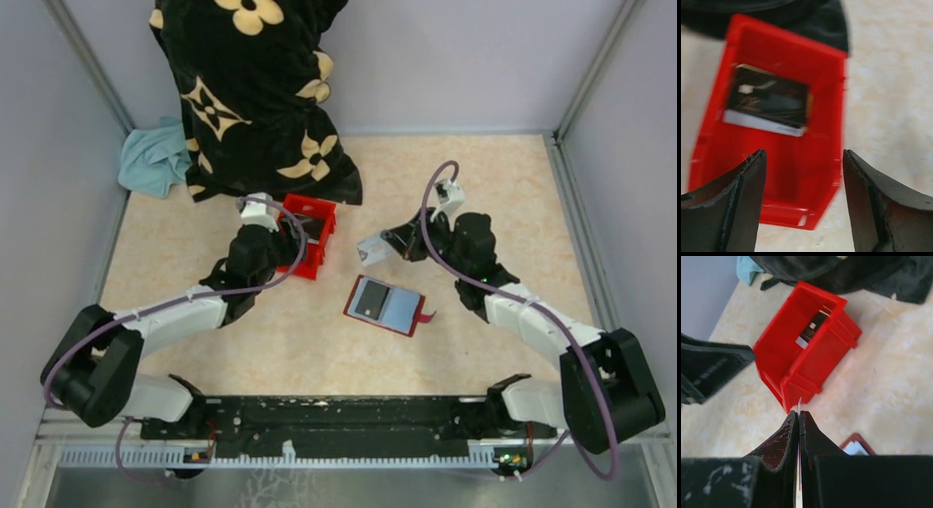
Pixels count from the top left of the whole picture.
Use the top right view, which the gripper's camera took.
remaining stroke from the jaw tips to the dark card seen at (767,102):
10.1 cm
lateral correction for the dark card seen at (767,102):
4.1 cm left
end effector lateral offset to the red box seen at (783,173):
2.4 cm left
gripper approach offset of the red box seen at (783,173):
4.2 cm
